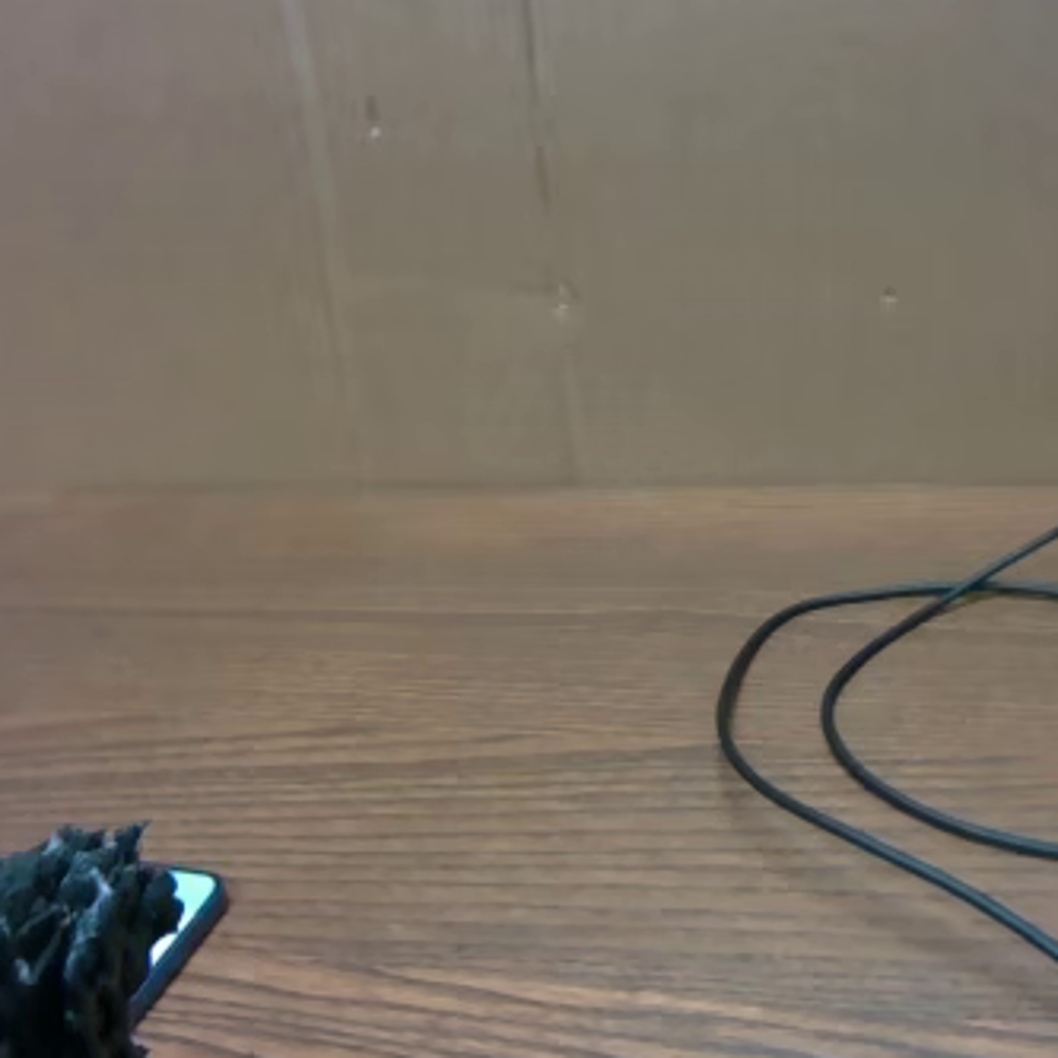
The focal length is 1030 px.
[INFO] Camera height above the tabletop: 262 mm
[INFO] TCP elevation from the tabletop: 190 mm
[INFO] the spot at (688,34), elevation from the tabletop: 258 mm
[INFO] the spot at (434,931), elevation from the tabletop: 0 mm
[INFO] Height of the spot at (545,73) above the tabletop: 244 mm
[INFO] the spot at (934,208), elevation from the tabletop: 162 mm
